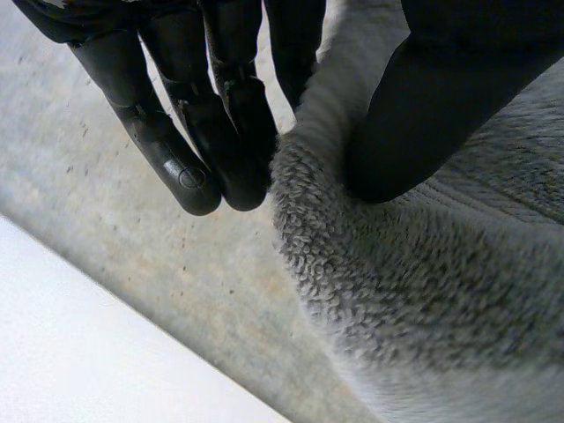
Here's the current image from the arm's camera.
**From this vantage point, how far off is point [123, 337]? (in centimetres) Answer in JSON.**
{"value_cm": 63.6}

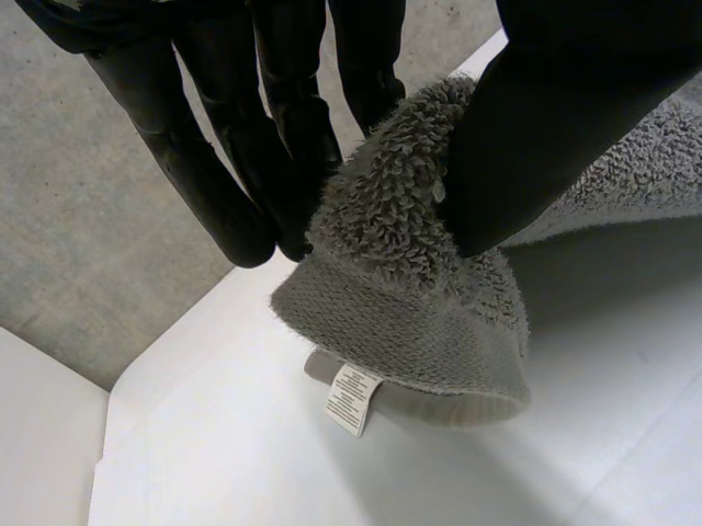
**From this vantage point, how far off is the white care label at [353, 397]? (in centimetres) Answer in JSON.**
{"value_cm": 30.3}

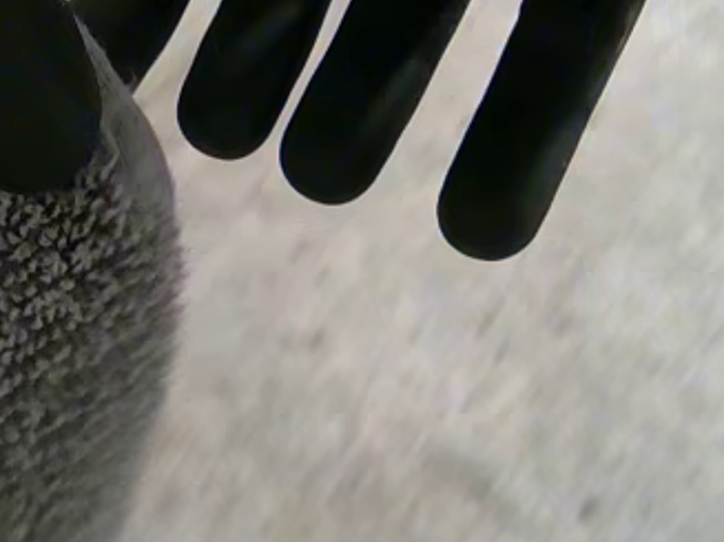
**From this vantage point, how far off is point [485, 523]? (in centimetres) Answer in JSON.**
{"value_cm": 50.4}

